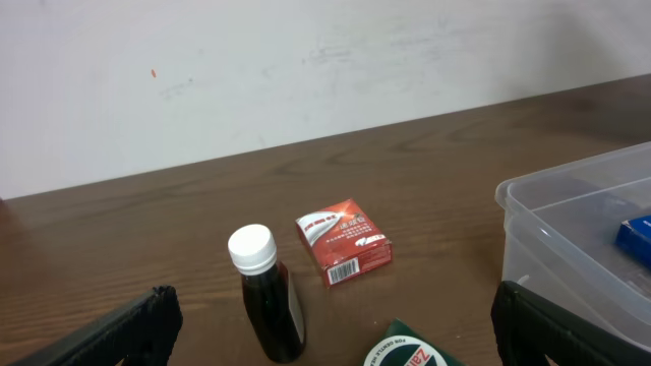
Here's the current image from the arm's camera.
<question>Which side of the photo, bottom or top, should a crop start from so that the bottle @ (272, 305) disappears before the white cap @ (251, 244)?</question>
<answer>Bottom.</answer>
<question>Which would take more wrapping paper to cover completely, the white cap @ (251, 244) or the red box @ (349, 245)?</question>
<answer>The red box.</answer>
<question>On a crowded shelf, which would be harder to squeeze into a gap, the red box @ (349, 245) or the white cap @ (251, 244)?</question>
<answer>The red box.</answer>
